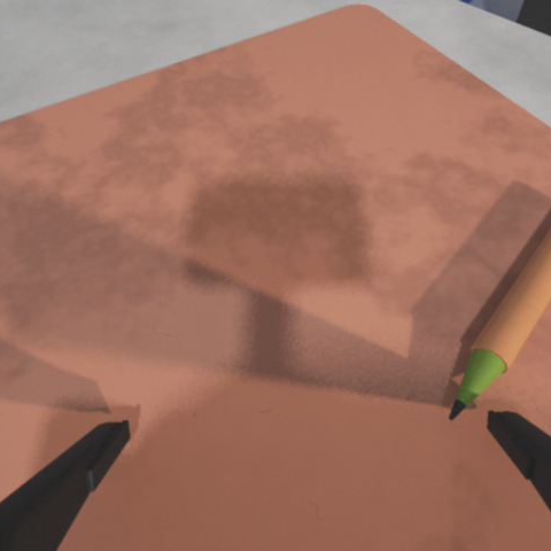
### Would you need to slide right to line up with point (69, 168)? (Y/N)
N

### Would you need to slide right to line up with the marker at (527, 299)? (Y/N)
Y

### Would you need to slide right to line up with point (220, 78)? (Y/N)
N

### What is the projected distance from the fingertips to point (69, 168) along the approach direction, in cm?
8.2

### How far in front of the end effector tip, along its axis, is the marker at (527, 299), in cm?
1.9

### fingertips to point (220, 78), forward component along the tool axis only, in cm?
12.4

